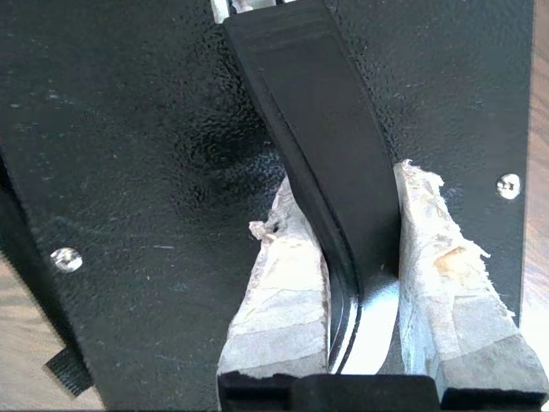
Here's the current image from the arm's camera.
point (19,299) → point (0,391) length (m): 0.109
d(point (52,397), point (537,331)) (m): 0.558
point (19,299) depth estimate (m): 0.448
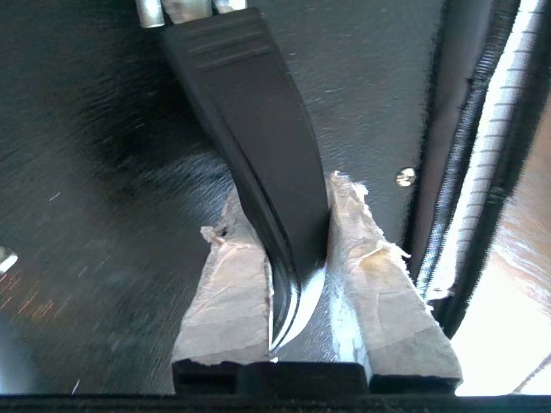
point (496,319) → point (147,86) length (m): 0.506
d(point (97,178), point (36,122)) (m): 0.049
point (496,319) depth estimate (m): 0.492
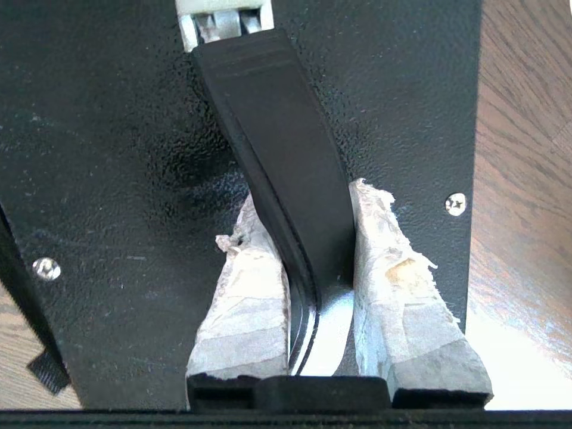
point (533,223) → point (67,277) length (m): 0.479
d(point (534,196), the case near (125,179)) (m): 0.444
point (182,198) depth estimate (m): 0.201
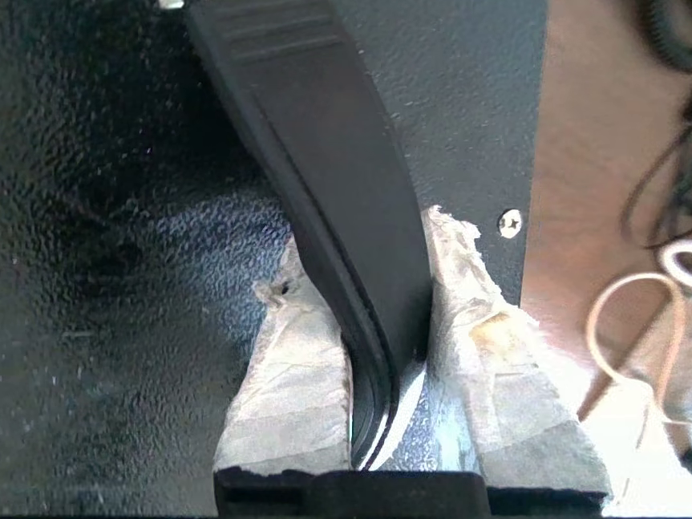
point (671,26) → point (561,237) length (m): 0.246
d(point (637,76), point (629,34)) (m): 0.048
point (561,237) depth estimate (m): 0.602
